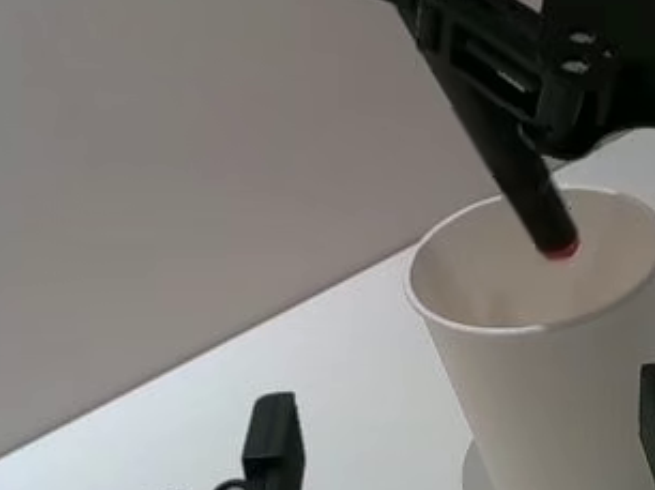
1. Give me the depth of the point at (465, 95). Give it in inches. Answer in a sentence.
It's roughly 8.7 inches from the lens.
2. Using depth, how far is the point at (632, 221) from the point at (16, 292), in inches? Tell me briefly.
About 11.5 inches.
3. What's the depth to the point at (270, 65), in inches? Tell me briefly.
About 17.3 inches from the camera.
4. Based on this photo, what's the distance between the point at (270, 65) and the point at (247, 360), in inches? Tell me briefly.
Best guess: 6.1 inches.
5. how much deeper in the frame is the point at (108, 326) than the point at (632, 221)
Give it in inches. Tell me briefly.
Around 6.9 inches deeper.
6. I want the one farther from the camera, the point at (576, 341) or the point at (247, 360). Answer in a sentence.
The point at (247, 360), it's more distant.
